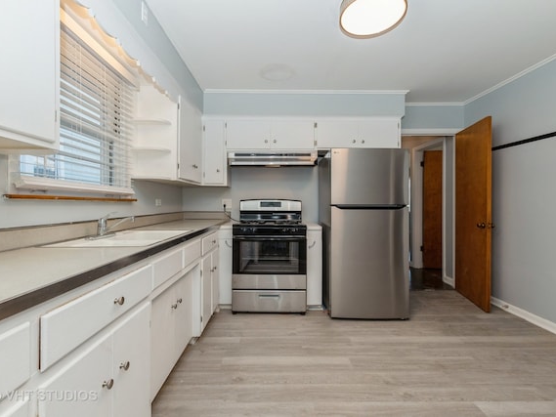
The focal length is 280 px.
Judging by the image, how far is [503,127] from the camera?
3.01 m

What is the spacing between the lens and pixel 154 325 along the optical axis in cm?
144

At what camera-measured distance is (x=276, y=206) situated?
3198 millimetres

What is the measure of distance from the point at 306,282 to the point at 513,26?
263 cm

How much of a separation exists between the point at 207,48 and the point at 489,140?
2.82 metres

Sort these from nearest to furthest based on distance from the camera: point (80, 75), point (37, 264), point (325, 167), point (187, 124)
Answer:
point (37, 264), point (80, 75), point (187, 124), point (325, 167)

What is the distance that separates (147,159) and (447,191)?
12.5ft

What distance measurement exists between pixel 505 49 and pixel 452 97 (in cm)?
102

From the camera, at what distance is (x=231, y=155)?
3057 millimetres

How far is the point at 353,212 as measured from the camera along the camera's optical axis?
2.68m

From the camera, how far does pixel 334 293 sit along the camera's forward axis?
2717 mm

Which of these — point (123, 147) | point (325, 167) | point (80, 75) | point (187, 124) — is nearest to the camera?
point (80, 75)

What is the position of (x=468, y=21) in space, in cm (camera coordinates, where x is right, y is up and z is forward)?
(134, 131, 198)

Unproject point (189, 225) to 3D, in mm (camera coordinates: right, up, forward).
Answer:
(-813, -152, 2494)

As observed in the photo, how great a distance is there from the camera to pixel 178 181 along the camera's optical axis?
7.96 ft

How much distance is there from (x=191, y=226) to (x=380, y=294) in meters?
1.91

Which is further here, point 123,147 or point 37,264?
point 123,147

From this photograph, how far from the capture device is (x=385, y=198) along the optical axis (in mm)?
2680

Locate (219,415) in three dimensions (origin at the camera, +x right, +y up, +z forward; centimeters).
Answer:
(-31, -110, 146)

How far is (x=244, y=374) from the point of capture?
1804 millimetres

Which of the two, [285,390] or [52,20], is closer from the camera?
[52,20]

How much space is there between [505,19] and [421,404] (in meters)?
2.58
